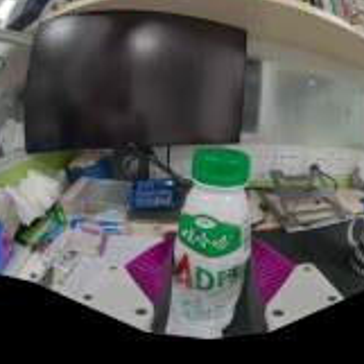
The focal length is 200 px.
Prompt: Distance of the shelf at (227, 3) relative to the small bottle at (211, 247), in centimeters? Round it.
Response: Close to 43 centimeters.

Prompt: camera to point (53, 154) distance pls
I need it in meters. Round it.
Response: Close to 0.47 meters.

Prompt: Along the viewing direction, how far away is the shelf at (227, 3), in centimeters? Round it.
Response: The depth is 27 centimeters.

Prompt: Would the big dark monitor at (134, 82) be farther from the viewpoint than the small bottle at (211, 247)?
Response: yes

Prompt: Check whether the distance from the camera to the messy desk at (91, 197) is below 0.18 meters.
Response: no

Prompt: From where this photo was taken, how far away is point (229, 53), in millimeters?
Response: That's 407 millimeters.

